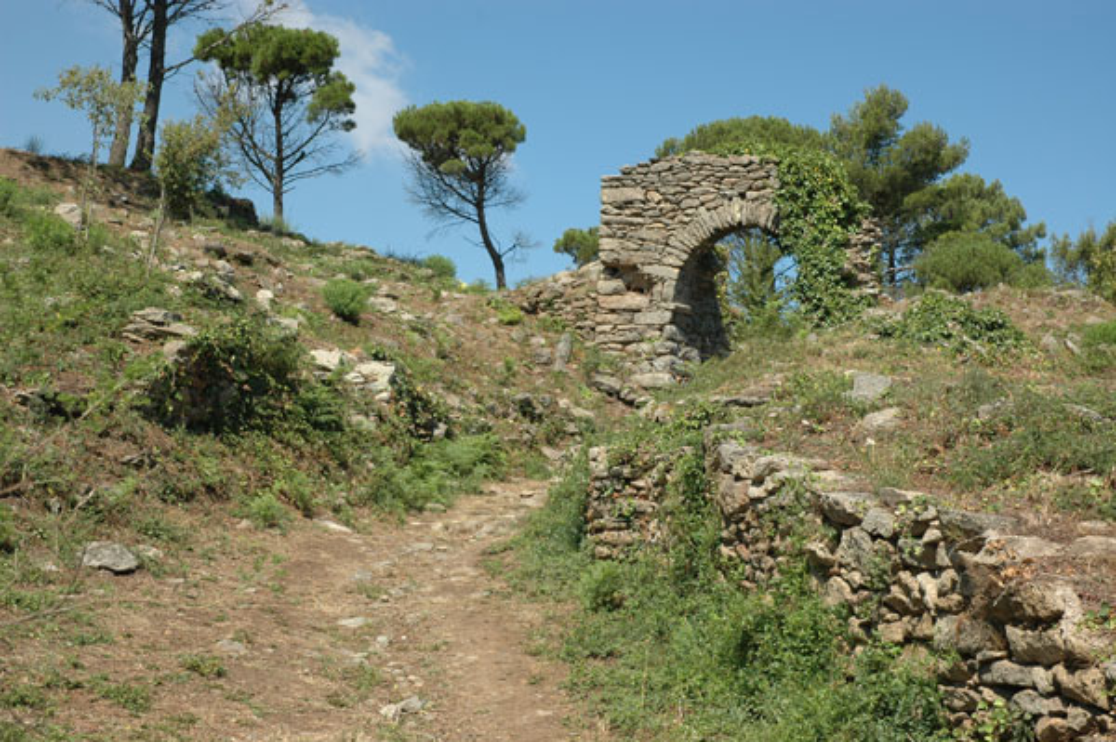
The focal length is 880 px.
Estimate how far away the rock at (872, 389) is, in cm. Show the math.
Edge pixels: (851, 386), (891, 386)
Actual size ≈ 33.4 cm
Size in pixels = 891 - 851 = 40 px
Distance = focal length × actual size / size in pixels = 880 × 33.4 / 40 = 734.8 cm
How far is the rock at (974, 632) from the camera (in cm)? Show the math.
Edge pixels: (934, 625), (1006, 646)
Actual size ≈ 33.2 cm
Size in pixels = √((1006 - 934)² + (646 - 625)²) = 75 px
Distance = focal length × actual size / size in pixels = 880 × 33.2 / 75 = 389.5 cm
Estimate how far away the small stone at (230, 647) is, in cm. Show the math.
Edge pixels: (214, 644), (247, 651)
Actual size ≈ 22.1 cm
Size in pixels = √((247 - 214)² + (651 - 644)²) = 34 px
Distance = focal length × actual size / size in pixels = 880 × 22.1 / 34 = 572.0 cm
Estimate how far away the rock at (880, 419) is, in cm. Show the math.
Edge pixels: (857, 426), (903, 416)
Actual size ≈ 34.8 cm
Size in pixels = √((903 - 857)² + (426 - 416)²) = 47 px
Distance = focal length × actual size / size in pixels = 880 × 34.8 / 47 = 651.6 cm
